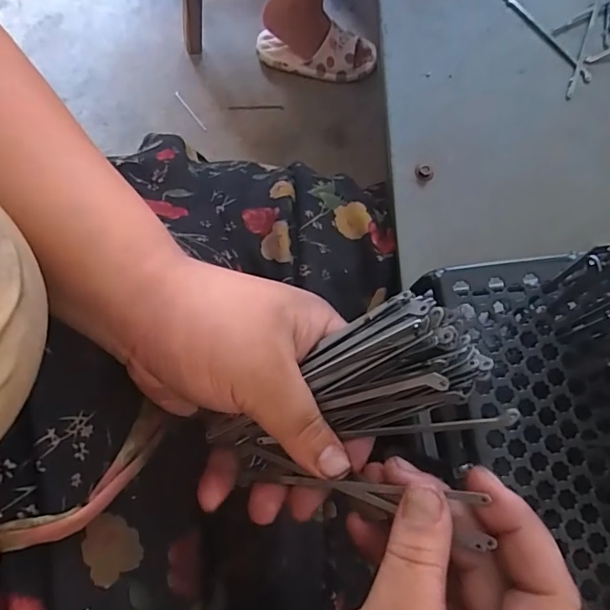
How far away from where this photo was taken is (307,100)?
3.199 feet

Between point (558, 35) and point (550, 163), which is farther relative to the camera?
point (558, 35)

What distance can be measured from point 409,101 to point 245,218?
15.6 cm

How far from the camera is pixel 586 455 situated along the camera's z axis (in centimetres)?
22.0

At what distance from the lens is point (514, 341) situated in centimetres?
23.1

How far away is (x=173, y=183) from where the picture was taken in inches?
13.72

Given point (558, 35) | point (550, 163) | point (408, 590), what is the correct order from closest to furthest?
point (408, 590)
point (550, 163)
point (558, 35)

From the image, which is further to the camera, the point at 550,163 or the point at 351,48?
the point at 351,48

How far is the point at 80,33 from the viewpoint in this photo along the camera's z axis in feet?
3.285

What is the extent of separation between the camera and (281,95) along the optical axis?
0.976 metres

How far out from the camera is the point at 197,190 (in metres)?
0.348

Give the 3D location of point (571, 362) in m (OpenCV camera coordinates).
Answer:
(0.126, 0.027, 0.231)

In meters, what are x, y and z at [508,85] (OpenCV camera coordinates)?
(0.162, -0.175, 0.389)

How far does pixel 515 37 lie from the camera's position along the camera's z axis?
1.334 ft

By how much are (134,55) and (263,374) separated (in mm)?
999

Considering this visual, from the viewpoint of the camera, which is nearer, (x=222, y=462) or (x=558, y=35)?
(x=222, y=462)

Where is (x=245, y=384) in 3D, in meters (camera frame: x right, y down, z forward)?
(-0.023, 0.031, 0.188)

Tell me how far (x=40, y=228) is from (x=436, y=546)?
19.8 centimetres

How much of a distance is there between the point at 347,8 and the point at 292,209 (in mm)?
911

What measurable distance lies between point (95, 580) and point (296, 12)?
100.6 cm

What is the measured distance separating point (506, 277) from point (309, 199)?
0.179m

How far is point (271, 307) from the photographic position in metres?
0.202

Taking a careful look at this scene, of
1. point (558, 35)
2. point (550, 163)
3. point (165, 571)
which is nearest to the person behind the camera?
point (165, 571)
